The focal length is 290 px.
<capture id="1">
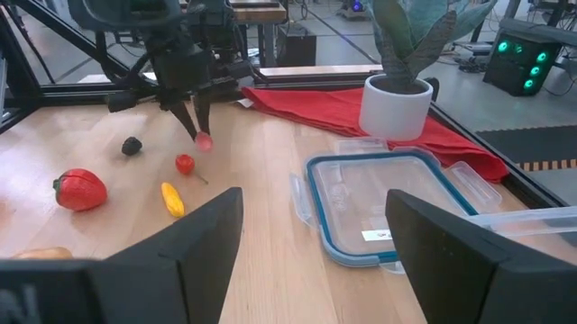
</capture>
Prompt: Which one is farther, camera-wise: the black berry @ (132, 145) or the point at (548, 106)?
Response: From the camera's viewpoint, the farther of the black berry @ (132, 145) and the point at (548, 106) is the point at (548, 106).

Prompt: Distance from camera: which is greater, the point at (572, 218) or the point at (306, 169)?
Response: From the camera's viewpoint, the farther of the point at (572, 218) and the point at (306, 169) is the point at (306, 169).

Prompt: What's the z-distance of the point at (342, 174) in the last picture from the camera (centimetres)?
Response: The camera sees the point at (342, 174) in the last picture at a depth of 37.2 cm.

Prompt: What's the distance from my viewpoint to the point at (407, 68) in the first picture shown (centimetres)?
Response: Seen from the camera, the point at (407, 68) in the first picture shown lies at a depth of 40.8 cm.

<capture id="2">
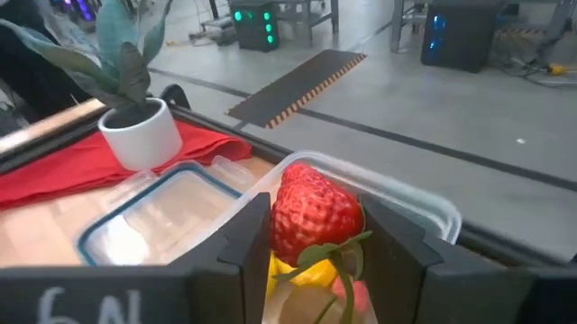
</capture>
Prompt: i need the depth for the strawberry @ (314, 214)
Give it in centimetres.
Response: The estimated depth of the strawberry @ (314, 214) from the camera is 9.1 cm.

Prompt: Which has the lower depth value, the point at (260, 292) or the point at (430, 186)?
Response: Of the point at (260, 292) and the point at (430, 186), the camera is closer to the point at (260, 292).

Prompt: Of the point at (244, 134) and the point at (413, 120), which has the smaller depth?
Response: Measured from the camera, the closer of the point at (244, 134) and the point at (413, 120) is the point at (244, 134).

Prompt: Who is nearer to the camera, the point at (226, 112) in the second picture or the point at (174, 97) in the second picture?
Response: Checking the point at (226, 112) in the second picture against the point at (174, 97) in the second picture, the one with less depth is the point at (174, 97) in the second picture.

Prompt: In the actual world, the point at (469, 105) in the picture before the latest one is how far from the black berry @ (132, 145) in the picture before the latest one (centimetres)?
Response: Measured point to point, the point at (469, 105) in the picture before the latest one and the black berry @ (132, 145) in the picture before the latest one are 294.6 cm apart.

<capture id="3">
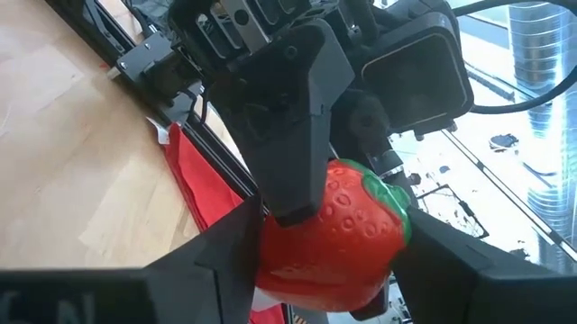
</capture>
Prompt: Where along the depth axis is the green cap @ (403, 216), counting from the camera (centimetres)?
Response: The green cap @ (403, 216) is at a depth of 8.2 cm.

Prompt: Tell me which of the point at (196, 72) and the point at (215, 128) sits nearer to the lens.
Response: Of the point at (196, 72) and the point at (215, 128), nearest the camera position is the point at (196, 72).

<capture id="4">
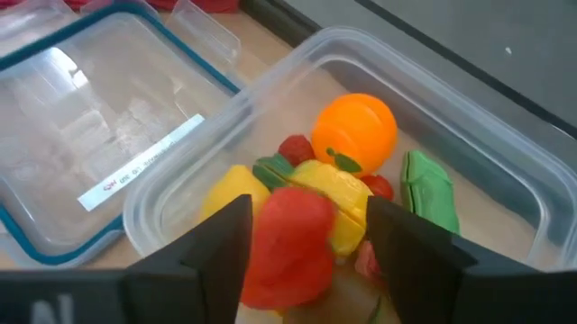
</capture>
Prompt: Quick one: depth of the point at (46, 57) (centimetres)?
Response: From where the picture was taken, the point at (46, 57) is about 22.7 cm away.

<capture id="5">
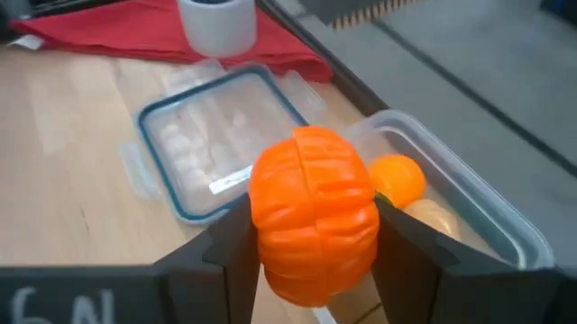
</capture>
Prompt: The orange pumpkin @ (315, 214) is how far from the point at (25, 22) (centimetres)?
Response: The Euclidean distance from the point at (25, 22) to the orange pumpkin @ (315, 214) measures 50.9 cm.

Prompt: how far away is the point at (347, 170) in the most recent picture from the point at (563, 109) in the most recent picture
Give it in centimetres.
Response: In the real scene, the point at (563, 109) in the most recent picture and the point at (347, 170) in the most recent picture are separated by 207.7 cm, point to point.

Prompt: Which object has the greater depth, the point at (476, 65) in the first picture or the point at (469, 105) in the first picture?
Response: Of the two, the point at (476, 65) in the first picture and the point at (469, 105) in the first picture, the farther is the point at (476, 65) in the first picture.

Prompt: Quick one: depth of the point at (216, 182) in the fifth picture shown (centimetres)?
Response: The photo places the point at (216, 182) in the fifth picture shown at a depth of 29.9 cm.

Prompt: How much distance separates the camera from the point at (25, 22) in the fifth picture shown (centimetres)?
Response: The camera sees the point at (25, 22) in the fifth picture shown at a depth of 38.5 cm.

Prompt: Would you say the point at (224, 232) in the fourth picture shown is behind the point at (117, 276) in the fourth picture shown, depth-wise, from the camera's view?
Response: yes

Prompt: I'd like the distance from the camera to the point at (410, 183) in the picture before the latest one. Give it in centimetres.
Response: In camera coordinates, the point at (410, 183) in the picture before the latest one has a depth of 18.4 cm.

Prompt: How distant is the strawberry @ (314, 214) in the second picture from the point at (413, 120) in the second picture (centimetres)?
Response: The 3D distance between the point at (413, 120) in the second picture and the strawberry @ (314, 214) in the second picture comes to 202.3 cm.

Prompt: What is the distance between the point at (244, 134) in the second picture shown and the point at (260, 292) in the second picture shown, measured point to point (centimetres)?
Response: The Euclidean distance from the point at (244, 134) in the second picture shown to the point at (260, 292) in the second picture shown measures 38.3 cm.

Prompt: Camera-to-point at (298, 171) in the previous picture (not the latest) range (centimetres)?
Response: The estimated depth of the point at (298, 171) in the previous picture (not the latest) from the camera is 17.1 cm.

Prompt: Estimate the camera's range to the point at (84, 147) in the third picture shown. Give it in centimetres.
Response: The depth of the point at (84, 147) in the third picture shown is 30.4 cm.

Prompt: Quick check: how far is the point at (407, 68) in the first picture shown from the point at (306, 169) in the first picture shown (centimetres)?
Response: From the point at (407, 68) in the first picture shown to the point at (306, 169) in the first picture shown it is 20.4 cm.

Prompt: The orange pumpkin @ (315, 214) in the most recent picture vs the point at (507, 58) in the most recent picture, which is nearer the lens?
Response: From the camera's viewpoint, the closer of the orange pumpkin @ (315, 214) in the most recent picture and the point at (507, 58) in the most recent picture is the orange pumpkin @ (315, 214) in the most recent picture.

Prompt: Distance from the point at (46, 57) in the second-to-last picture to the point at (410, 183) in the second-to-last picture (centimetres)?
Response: From the point at (410, 183) in the second-to-last picture to the point at (46, 57) in the second-to-last picture it is 28.6 cm.

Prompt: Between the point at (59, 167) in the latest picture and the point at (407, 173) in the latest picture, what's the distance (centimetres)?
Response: The point at (59, 167) in the latest picture and the point at (407, 173) in the latest picture are 34.8 cm apart.

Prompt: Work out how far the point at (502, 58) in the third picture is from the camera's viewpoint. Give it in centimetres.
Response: The point at (502, 58) in the third picture sits 323.6 cm from the camera.

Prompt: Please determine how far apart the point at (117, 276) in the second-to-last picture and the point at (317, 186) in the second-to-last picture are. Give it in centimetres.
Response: The point at (117, 276) in the second-to-last picture and the point at (317, 186) in the second-to-last picture sit about 12.8 cm from each other.

